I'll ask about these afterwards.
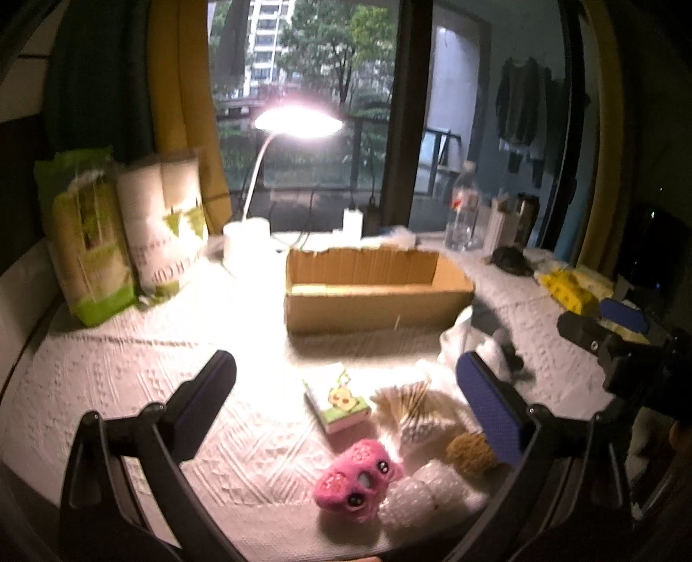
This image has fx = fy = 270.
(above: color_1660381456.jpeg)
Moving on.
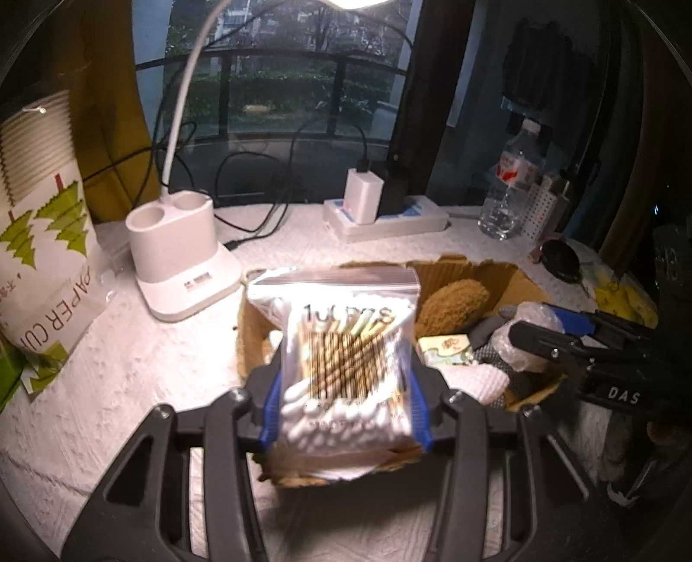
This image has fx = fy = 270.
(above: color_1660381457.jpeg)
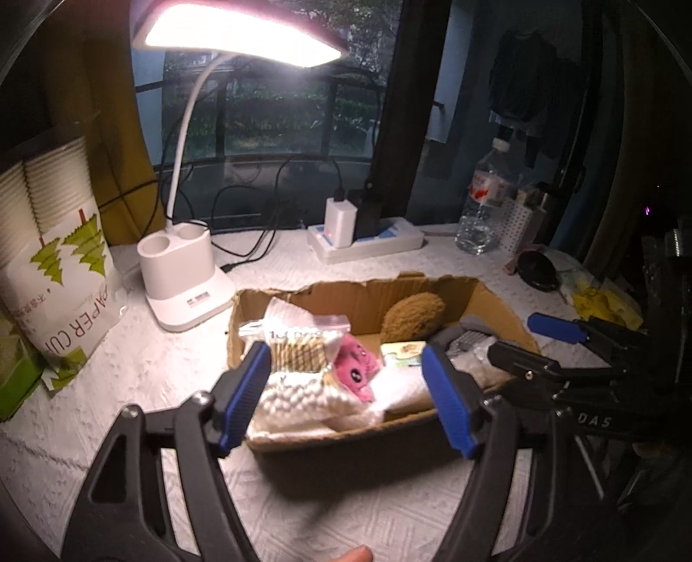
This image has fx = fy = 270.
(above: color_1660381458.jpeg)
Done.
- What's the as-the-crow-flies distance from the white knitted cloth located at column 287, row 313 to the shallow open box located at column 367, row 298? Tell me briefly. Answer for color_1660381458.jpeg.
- Around 0.079m.
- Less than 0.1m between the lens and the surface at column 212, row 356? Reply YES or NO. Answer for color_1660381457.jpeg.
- NO.
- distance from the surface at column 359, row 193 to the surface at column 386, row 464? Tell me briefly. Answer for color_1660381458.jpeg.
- Straight line: 0.328m.
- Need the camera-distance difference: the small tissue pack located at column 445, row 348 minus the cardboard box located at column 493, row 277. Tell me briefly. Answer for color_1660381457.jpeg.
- Something like -0.043m.
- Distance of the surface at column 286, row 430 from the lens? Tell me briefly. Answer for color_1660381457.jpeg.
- The surface at column 286, row 430 sits about 0.082m away.
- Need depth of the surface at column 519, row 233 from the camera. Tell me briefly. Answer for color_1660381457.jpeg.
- Looks like 0.459m.
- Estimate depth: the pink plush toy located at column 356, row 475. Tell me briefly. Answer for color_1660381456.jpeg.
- 0.159m, roughly.
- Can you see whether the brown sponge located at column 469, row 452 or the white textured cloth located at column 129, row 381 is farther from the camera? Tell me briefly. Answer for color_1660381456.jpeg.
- The white textured cloth sits farther back.
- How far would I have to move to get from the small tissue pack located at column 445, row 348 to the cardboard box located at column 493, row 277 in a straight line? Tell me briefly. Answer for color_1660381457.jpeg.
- Approximately 0.099m.
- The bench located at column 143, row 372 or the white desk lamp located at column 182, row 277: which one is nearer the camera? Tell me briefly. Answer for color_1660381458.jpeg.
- That would be the bench.
